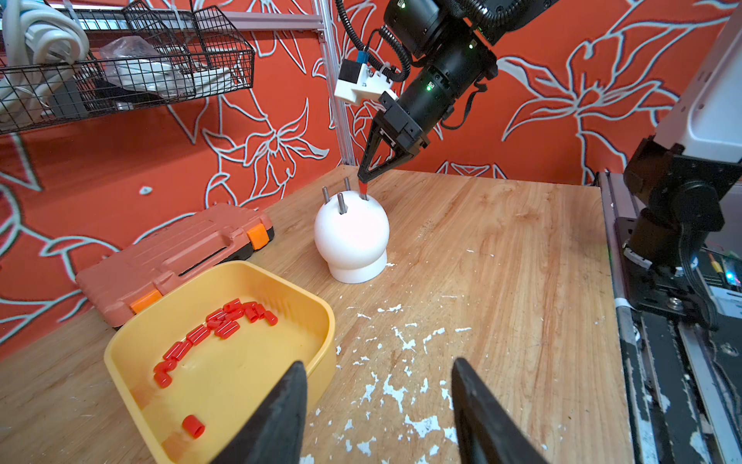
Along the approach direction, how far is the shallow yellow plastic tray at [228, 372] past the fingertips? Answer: 0.137 m more.
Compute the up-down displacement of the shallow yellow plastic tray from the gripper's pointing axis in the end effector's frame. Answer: 0.196 m down in the wrist view.
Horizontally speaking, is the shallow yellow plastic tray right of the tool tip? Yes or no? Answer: no
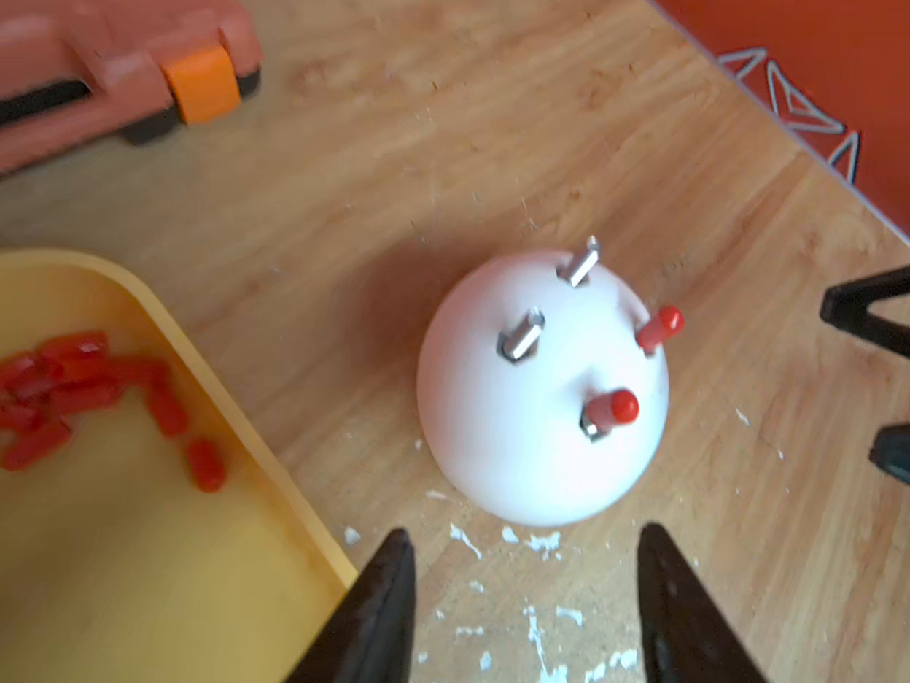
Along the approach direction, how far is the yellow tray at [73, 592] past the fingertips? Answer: 0.061 m more.
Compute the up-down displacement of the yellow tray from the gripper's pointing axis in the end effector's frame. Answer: 0.111 m down in the wrist view.
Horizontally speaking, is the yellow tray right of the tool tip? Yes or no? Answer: no
